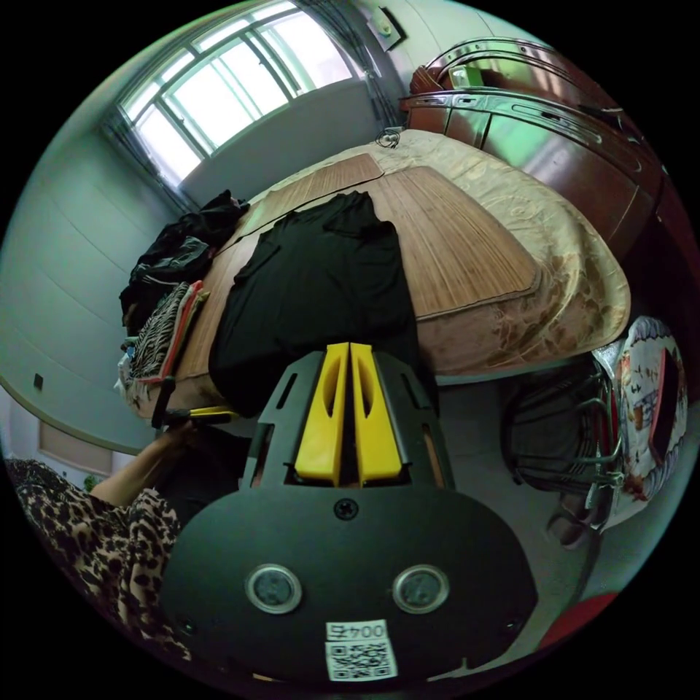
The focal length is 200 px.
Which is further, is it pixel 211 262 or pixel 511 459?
pixel 211 262

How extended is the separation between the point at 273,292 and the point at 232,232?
3.842ft

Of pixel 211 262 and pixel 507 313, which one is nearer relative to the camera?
pixel 507 313

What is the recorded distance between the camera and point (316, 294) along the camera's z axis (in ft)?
1.72

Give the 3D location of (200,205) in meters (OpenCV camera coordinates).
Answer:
(-2.485, -2.436, 2.201)

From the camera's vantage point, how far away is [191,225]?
3.421ft

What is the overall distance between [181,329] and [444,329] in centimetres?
105.8

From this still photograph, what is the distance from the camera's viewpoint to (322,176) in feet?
3.68

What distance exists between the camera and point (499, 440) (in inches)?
31.25

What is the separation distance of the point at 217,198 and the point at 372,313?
74.32 inches

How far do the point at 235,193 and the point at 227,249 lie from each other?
2.16 meters

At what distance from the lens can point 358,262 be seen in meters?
0.53

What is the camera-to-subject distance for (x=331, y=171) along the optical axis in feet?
3.72

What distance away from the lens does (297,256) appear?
669mm

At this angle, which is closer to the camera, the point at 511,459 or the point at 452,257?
the point at 452,257

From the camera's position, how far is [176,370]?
2.371 ft

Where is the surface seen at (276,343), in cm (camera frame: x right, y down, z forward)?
(-19.7, -2.9, 50.1)

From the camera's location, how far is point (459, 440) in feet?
2.86

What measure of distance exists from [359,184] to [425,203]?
492 mm

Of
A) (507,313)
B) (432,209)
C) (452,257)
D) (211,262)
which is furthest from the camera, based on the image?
(211,262)

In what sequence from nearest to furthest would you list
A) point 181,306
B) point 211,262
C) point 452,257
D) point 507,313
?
point 507,313 < point 452,257 < point 181,306 < point 211,262

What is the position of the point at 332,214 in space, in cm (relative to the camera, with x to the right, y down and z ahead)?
(-9.0, -59.7, 74.6)

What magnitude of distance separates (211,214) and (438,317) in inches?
72.02
